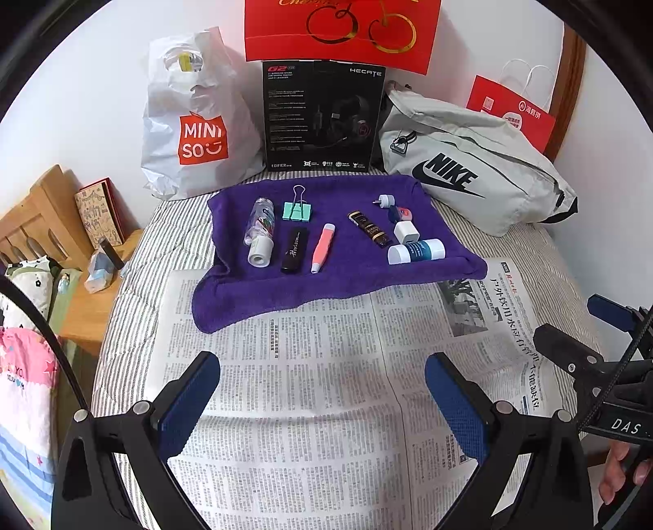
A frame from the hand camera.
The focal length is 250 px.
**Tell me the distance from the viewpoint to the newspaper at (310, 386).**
Looks like 9.3 inches.

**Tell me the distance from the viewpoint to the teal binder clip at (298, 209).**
Looks like 14.5 inches.

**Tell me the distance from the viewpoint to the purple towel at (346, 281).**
Looks like 11.2 inches.

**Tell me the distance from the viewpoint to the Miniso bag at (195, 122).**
Looks like 11.4 inches.

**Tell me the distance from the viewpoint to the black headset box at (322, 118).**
Looks like 15.1 inches.

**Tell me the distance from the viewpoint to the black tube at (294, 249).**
Looks like 12.8 inches.

